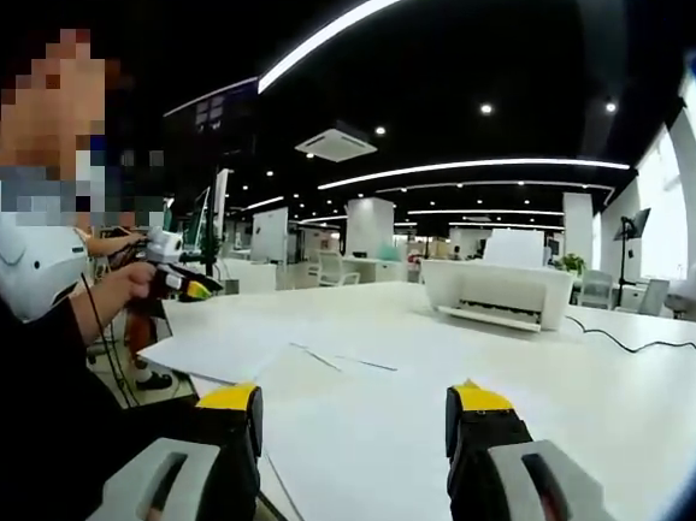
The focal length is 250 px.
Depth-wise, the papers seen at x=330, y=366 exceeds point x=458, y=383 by 56 millimeters.
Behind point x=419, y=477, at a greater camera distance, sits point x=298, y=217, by 5393 millimeters.
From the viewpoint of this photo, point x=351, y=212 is 5399 millimeters away.
